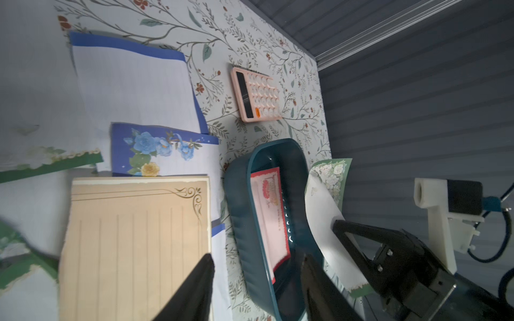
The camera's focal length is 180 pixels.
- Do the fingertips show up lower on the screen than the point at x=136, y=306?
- No.
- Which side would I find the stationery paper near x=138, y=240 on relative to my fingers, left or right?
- Left.
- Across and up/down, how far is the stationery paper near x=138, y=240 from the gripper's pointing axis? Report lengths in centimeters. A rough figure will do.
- Left 12 cm / down 6 cm.
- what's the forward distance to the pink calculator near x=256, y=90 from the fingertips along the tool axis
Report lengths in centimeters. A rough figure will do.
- 29 cm.
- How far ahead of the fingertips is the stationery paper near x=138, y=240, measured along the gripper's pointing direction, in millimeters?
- 62 mm.
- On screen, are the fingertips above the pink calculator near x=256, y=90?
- No.
